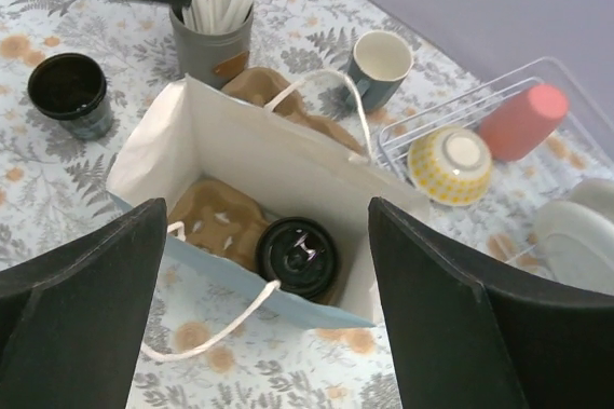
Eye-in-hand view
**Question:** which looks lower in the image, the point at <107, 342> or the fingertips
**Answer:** the point at <107, 342>

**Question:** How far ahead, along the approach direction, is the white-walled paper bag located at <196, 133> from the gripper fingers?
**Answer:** 0.199 m

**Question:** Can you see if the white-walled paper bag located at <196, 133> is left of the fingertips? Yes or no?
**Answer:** yes

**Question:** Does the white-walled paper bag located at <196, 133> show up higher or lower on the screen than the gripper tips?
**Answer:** higher

